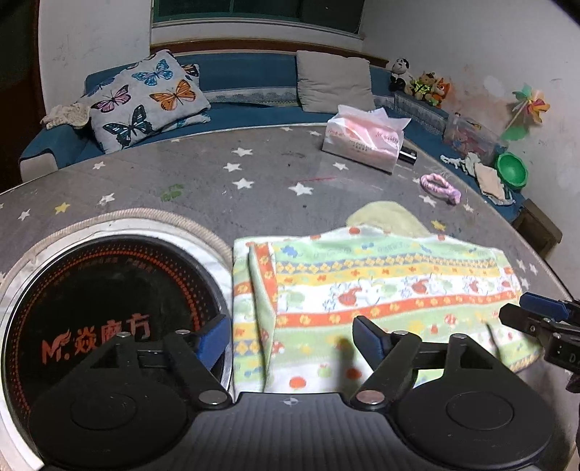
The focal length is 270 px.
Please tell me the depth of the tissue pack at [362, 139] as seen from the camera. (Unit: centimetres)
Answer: 37.3
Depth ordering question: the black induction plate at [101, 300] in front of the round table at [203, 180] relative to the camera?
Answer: yes
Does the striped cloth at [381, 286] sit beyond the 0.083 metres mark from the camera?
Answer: yes
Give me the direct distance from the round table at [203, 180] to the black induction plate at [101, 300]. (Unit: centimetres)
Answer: 18.9
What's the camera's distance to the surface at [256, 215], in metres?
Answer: 0.280
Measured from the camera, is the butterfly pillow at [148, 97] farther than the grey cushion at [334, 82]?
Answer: no
